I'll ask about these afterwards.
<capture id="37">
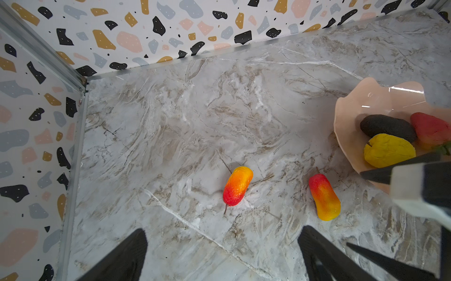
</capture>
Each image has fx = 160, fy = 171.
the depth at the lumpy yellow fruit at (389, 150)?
29.6 cm
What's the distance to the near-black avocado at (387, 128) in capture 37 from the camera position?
32.2 cm
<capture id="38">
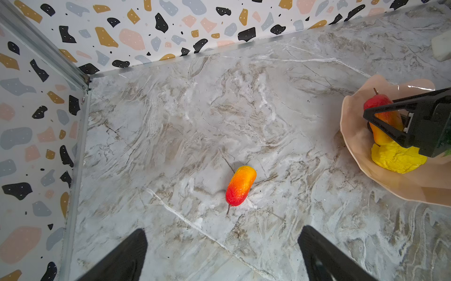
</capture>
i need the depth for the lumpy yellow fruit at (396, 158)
28.4 cm
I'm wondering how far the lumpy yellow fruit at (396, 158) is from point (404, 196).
6.4 cm
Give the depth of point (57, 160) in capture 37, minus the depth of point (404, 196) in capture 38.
13.7 cm
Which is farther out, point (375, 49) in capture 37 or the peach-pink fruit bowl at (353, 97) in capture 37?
point (375, 49) in capture 37
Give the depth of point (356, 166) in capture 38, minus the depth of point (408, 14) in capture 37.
-16.8 cm
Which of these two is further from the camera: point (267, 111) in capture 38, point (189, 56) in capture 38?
point (189, 56) in capture 38
